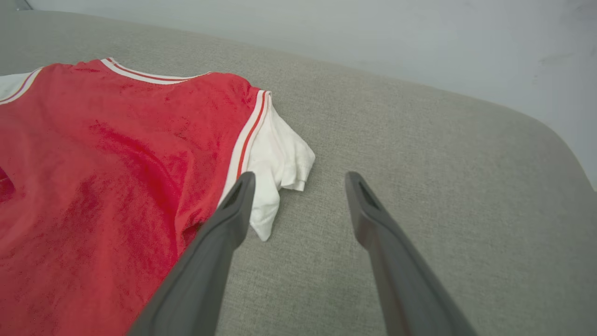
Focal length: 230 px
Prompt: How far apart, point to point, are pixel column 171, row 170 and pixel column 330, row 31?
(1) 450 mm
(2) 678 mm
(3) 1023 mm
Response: (1) 450 mm

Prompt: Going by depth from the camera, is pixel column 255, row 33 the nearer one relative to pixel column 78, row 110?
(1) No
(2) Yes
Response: (1) No

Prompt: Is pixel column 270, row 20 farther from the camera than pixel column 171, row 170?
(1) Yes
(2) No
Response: (1) Yes

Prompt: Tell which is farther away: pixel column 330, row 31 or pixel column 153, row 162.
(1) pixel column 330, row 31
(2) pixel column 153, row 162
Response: (1) pixel column 330, row 31

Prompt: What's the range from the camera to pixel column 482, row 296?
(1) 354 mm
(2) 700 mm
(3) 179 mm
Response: (3) 179 mm

